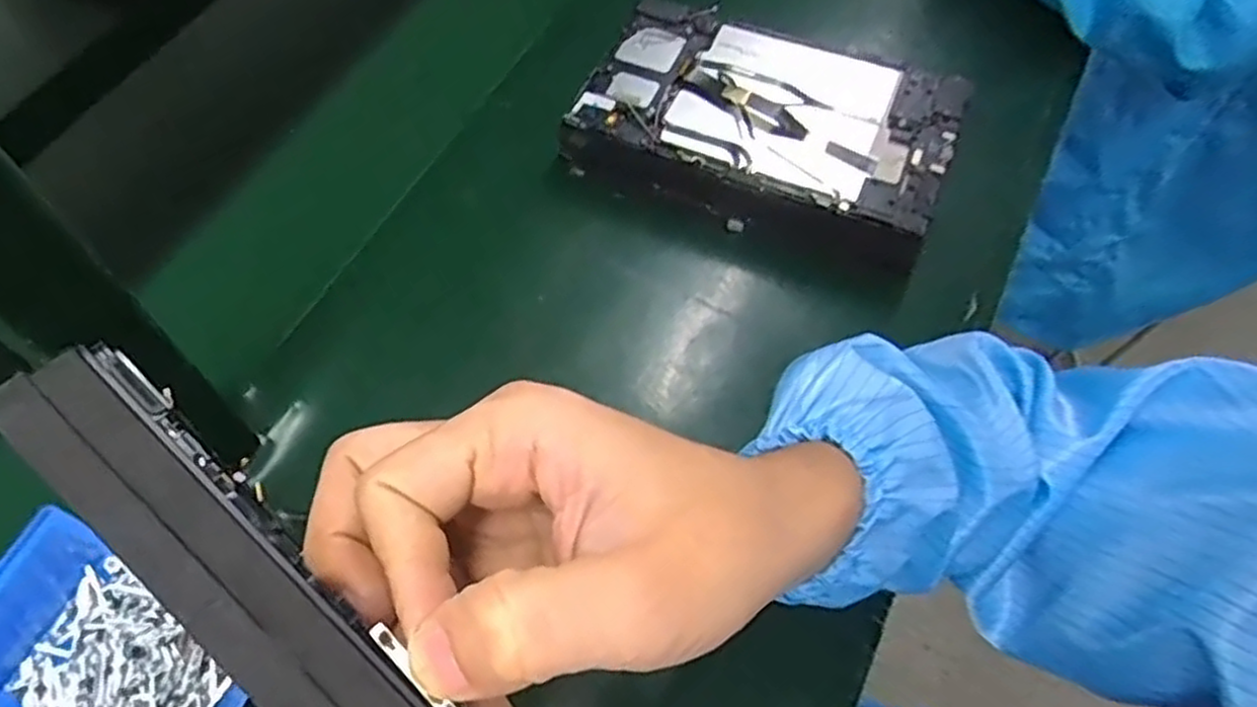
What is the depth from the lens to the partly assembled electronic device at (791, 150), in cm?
52.9
